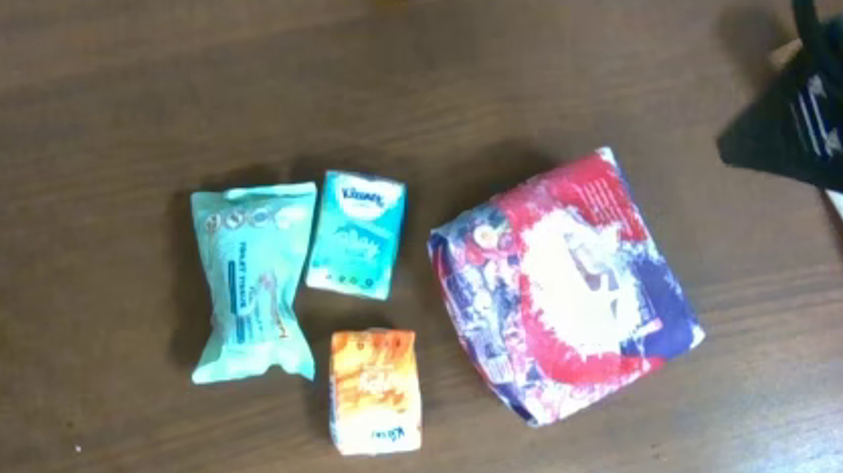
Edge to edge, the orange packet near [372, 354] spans 5.3 cm.
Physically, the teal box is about 7.4 cm in length.
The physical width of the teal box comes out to 5.2 cm.
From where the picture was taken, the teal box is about 41.3 cm away.
